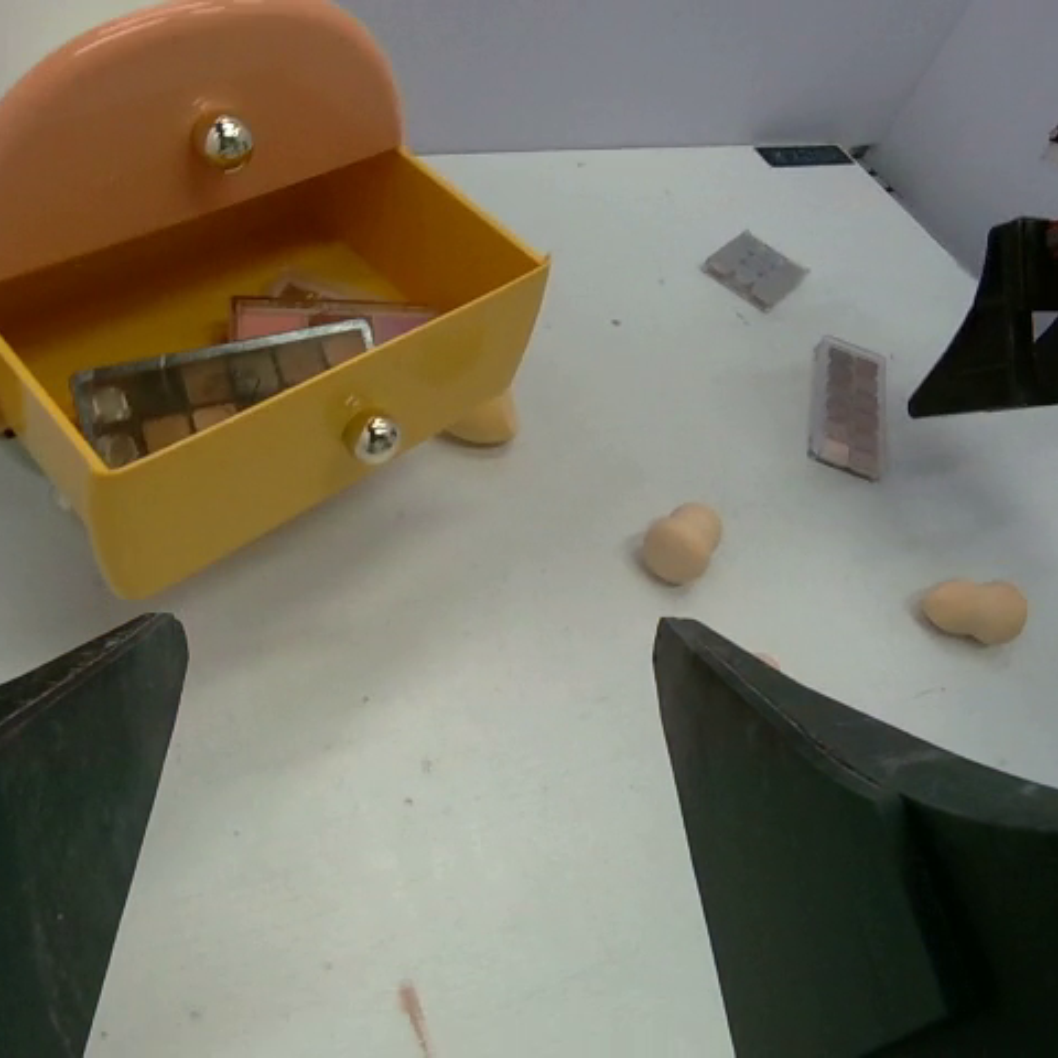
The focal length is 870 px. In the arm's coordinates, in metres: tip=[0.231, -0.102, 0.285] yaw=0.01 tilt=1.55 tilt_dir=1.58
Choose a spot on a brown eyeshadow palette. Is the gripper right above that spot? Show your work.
Brown eyeshadow palette: at (146, 406)
Going straight down, the gripper lands at: (300, 971)
Offset right in the picture: about -0.095 m
Offset up in the picture: about 0.187 m
Picture right, in the arm's axes = (cos(yaw), sin(yaw)) = (cos(0.01), sin(0.01)) = (1.000, 0.010)
Picture up, in the arm's axes = (-sin(yaw), cos(yaw)) = (-0.010, 1.000)
Move = offset right * picture right + offset up * picture up = -0.095 * (1.000, 0.010) + 0.187 * (-0.010, 1.000) = (-0.097, 0.186) m
New position = tip + move = (0.231, -0.102) + (-0.097, 0.186) = (0.134, 0.084) m
Distance to move = sqrt((-0.097)^2 + 0.186^2) = 0.210 m
Lined up (within 0.02 m)? 0.210 >= 0.02, so no
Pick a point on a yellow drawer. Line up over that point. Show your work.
Yellow drawer: at (378, 225)
Going straight down, the gripper lands at: (300, 971)
Offset right in the picture: about -0.008 m (as if seen from straight overhead; perspective puts the point's pixel right of the landing spot)
Offset up in the picture: about 0.326 m
Picture right, in the arm's axes = (cos(yaw), sin(yaw)) = (cos(0.01), sin(0.01)) = (1.000, 0.010)
Picture up, in the arm's axes = (-sin(yaw), cos(yaw)) = (-0.010, 1.000)
Move = offset right * picture right + offset up * picture up = -0.008 * (1.000, 0.010) + 0.326 * (-0.010, 1.000) = (-0.011, 0.326) m
New position = tip + move = (0.231, -0.102) + (-0.011, 0.326) = (0.220, 0.224) m
Distance to move = sqrt((-0.011)^2 + 0.326^2) = 0.326 m
Lined up to begin with (within 0.02 m)? 0.326 >= 0.02, so no
